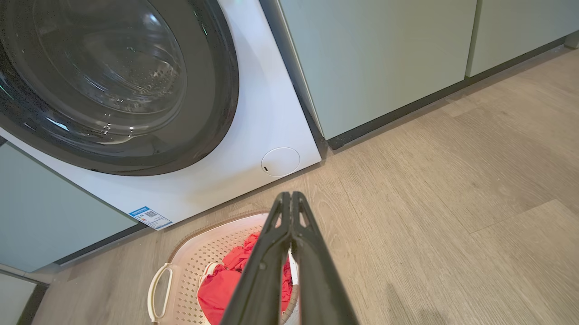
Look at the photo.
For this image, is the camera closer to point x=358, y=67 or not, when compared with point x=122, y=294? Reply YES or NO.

YES

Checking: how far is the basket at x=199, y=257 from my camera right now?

528 millimetres

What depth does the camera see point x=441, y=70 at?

571 millimetres

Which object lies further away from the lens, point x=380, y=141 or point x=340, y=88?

Point x=380, y=141

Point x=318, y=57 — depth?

481 millimetres

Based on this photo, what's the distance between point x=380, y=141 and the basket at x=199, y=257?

589 millimetres

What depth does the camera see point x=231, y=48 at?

389 millimetres

